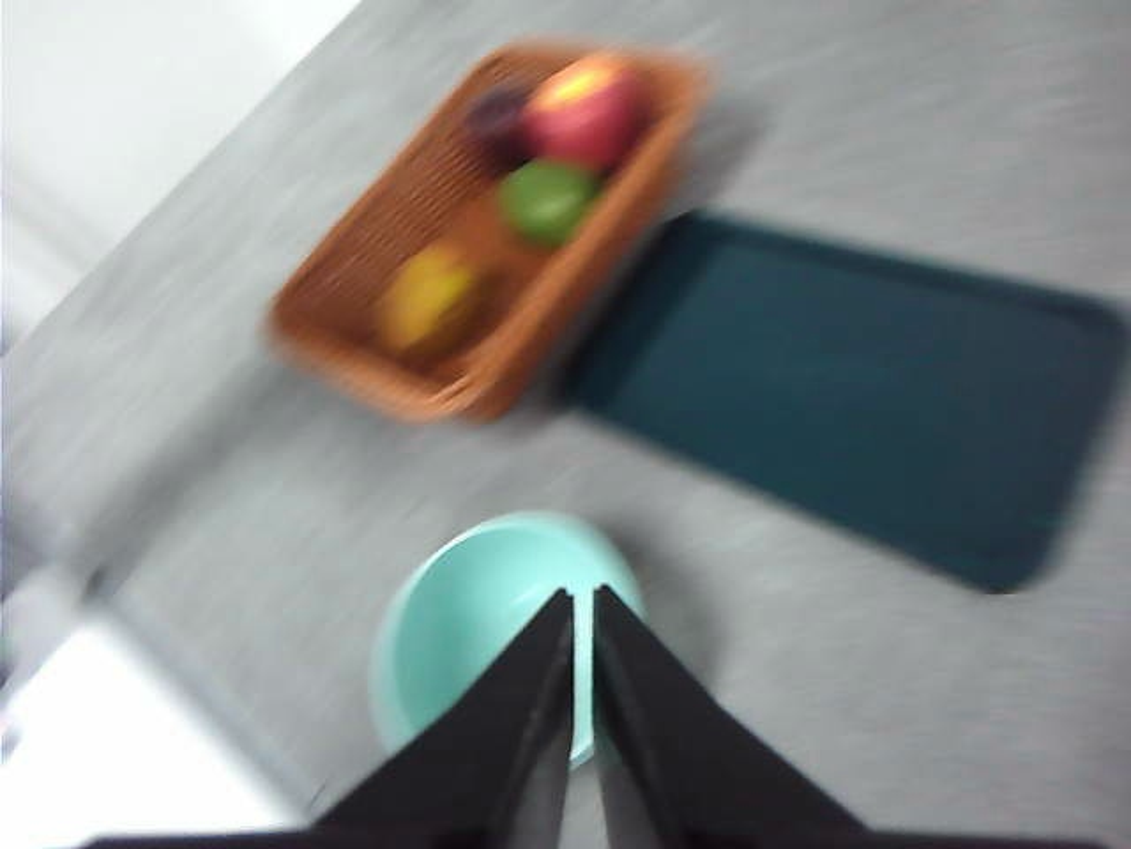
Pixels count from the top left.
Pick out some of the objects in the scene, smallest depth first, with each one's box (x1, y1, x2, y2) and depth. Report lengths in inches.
- dark rectangular tray: [567, 214, 1126, 591]; 15.2 in
- mint green cup: [369, 513, 643, 766]; 15.6 in
- yellow fruit: [375, 242, 482, 359]; 19.0 in
- green fruit: [498, 159, 599, 246]; 19.1 in
- red apple: [523, 53, 647, 172]; 19.2 in
- dark purple fruit: [465, 87, 530, 166]; 20.7 in
- brown basket: [269, 42, 705, 421]; 22.4 in

